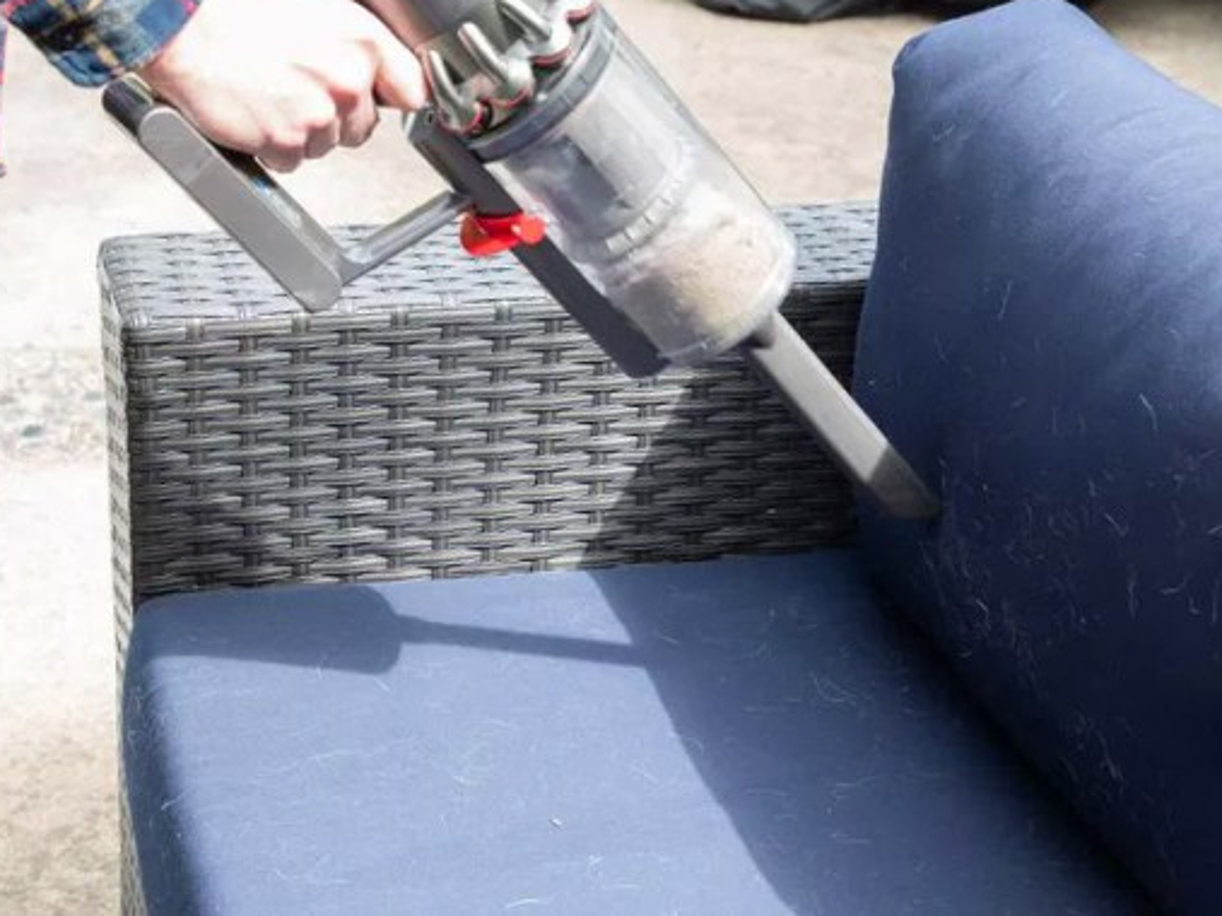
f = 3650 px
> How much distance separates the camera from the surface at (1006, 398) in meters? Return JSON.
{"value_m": 2.22}
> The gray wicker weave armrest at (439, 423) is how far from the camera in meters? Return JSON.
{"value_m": 2.45}
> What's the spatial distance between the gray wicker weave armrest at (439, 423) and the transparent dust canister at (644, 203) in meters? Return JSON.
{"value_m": 0.37}
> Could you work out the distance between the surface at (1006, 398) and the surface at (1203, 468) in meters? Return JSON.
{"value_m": 0.21}
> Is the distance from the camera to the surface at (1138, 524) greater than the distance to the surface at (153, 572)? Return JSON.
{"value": false}
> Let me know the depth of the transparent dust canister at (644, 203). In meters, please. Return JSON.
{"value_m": 2.13}
